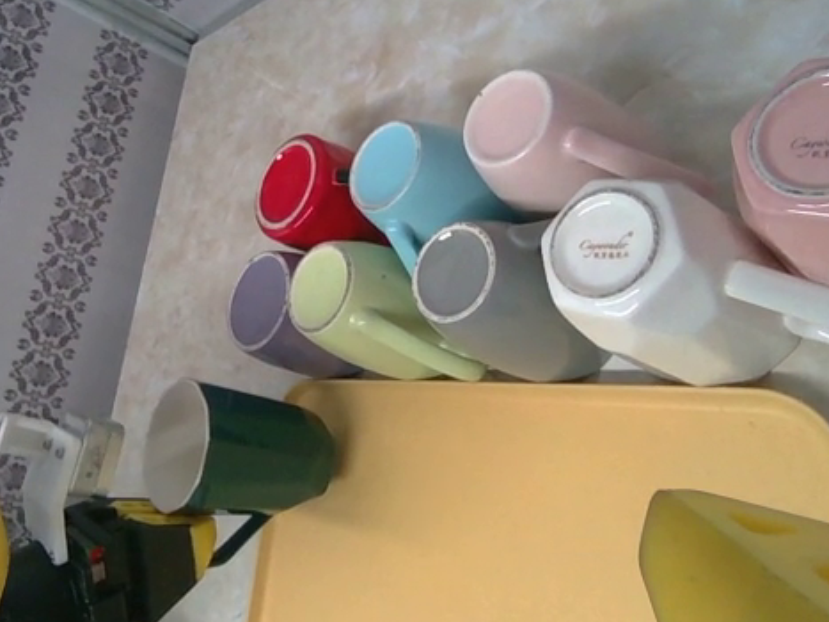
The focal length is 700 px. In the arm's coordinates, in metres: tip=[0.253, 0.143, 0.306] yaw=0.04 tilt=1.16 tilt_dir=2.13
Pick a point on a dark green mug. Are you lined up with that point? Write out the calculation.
Dark green mug: at (245, 450)
Where the gripper would land if lowered vertically: right of the image
Gap right in the image ≈ -0.280 m
Gap up in the image ≈ 0.081 m
Image right, in the arm's axes = (cos(yaw), sin(yaw)) = (cos(0.04), sin(0.04)) = (0.999, 0.040)
Image up, in the arm's axes = (-sin(yaw), cos(yaw)) = (-0.040, 0.999)
Move = gap right × image right + gap up × image up = -0.280 × (0.999, 0.040) + 0.081 × (-0.040, 0.999) = (-0.283, 0.070) m
New position = tip + move = (0.253, 0.143) + (-0.283, 0.070) = (-0.030, 0.213) m
Length of the move = √((-0.283)² + 0.070²) = 0.292 m
Lined up (within 0.02 m)? 0.292 ≥ 0.02, so no
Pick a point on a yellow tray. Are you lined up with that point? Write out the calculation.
Yellow tray: at (533, 537)
Where the gripper would land if lowered vertically: right of the image
Gap right in the image ≈ -0.152 m
Gap up in the image ≈ 0.027 m
Image right, in the arm's axes = (cos(yaw), sin(yaw)) = (cos(0.04), sin(0.04)) = (0.999, 0.040)
Image up, in the arm's axes = (-sin(yaw), cos(yaw)) = (-0.040, 0.999)
Move = gap right × image right + gap up × image up = -0.152 × (0.999, 0.040) + 0.027 × (-0.040, 0.999) = (-0.153, 0.021) m
New position = tip + move = (0.253, 0.143) + (-0.153, 0.021) = (0.100, 0.164) m
Length of the move = √((-0.153)² + 0.021²) = 0.154 m
Lined up (within 0.02 m)? 0.154 ≥ 0.02, so no
